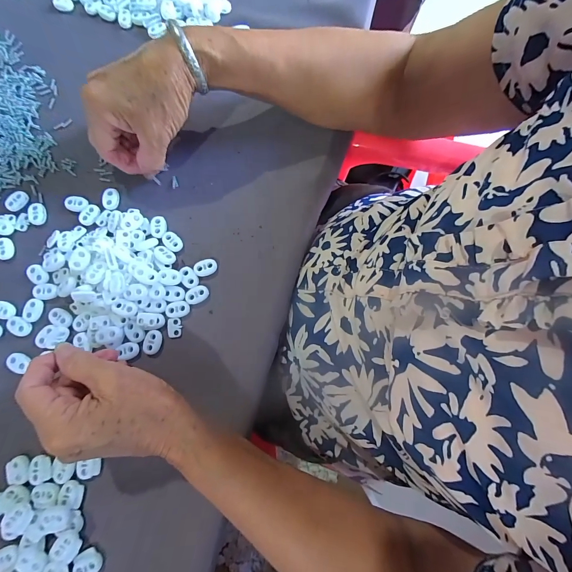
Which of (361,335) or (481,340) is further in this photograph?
(361,335)

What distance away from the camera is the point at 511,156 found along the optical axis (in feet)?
0.580

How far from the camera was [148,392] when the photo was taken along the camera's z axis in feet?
0.698

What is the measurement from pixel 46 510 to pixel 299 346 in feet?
0.820

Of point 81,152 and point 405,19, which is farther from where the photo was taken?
point 405,19

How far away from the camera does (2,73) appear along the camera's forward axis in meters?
0.322

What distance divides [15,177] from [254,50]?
0.905 ft

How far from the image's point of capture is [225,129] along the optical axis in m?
0.314

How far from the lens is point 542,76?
0.188 m

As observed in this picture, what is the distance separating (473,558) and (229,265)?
29.4 centimetres

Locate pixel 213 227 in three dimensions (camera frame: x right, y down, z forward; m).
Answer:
(-0.074, -0.060, 0.293)

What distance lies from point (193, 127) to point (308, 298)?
0.737 feet

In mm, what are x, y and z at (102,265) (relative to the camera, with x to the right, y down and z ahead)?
(-168, -19, 263)

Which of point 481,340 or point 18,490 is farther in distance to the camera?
point 18,490

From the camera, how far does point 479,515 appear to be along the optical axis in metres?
0.157

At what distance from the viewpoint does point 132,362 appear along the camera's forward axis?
0.869 ft

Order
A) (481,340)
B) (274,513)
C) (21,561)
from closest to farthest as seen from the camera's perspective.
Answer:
(481,340) → (274,513) → (21,561)

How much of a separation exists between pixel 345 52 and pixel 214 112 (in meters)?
0.145

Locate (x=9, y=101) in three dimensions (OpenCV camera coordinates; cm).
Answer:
(-29.6, -19.8, 30.8)

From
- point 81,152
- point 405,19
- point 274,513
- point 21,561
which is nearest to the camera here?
point 274,513

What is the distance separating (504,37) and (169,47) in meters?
0.241

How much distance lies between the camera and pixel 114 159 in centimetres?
27.3

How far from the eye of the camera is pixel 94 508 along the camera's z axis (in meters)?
0.246
